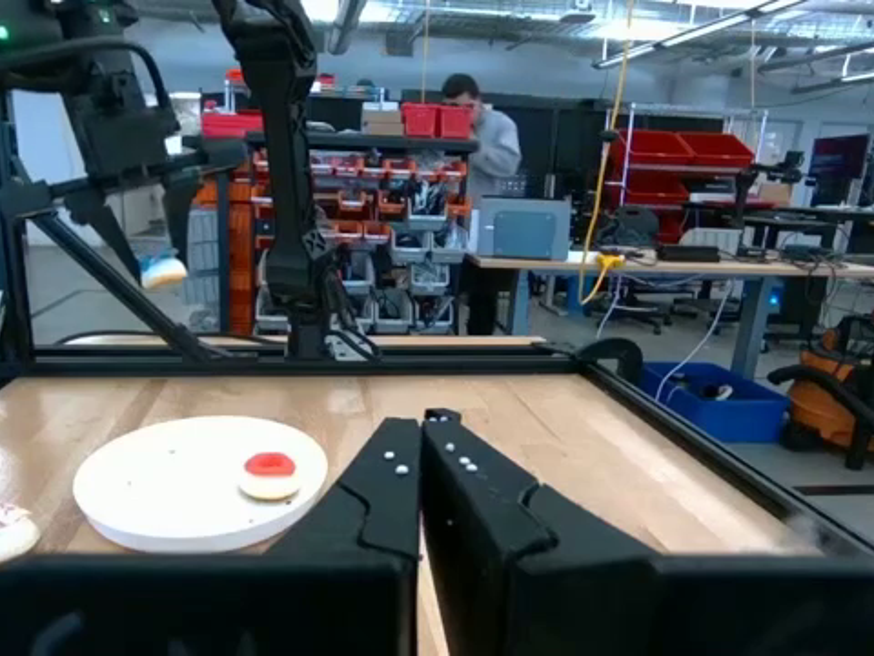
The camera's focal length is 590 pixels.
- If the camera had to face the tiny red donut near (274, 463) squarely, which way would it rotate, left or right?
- left
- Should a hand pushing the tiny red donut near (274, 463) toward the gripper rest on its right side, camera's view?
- no
